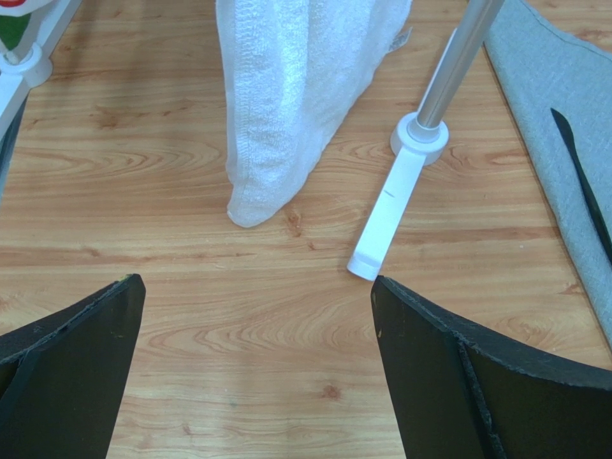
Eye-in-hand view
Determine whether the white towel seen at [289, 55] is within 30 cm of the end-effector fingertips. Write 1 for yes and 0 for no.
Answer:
1
